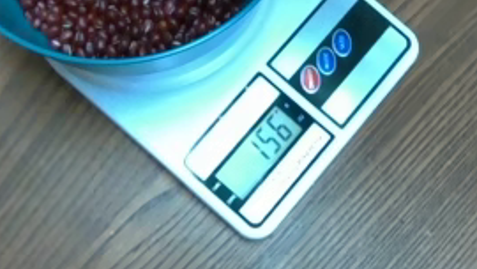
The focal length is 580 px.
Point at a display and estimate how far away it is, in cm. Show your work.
Pixel: (267, 140)
Opposite edges: (229, 188), (288, 117)
Apparent size = √((288 − 229)² + (188 − 117)²) = 92 px
True size ≈ 5.1 cm
Depth = focal length × true size / apparent size = 580 × 5.1 / 92 = 32.2 cm
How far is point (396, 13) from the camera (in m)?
0.350
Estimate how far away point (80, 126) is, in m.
0.339
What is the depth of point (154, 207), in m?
0.325
